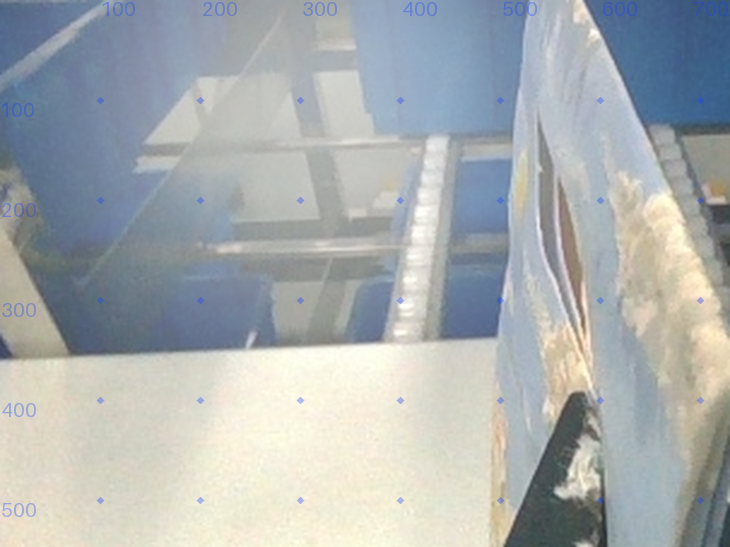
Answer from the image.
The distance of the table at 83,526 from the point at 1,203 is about 191mm.
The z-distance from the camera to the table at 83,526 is 585mm.
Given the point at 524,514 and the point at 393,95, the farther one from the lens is the point at 393,95.
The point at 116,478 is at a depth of 604mm.
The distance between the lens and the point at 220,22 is 1112mm.
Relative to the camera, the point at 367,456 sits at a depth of 581mm.
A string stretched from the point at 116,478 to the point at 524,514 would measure 558mm.
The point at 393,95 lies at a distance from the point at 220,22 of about 247mm.
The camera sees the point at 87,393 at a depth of 655mm.
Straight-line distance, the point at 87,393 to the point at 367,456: 193mm.
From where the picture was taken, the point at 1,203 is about 599mm away.
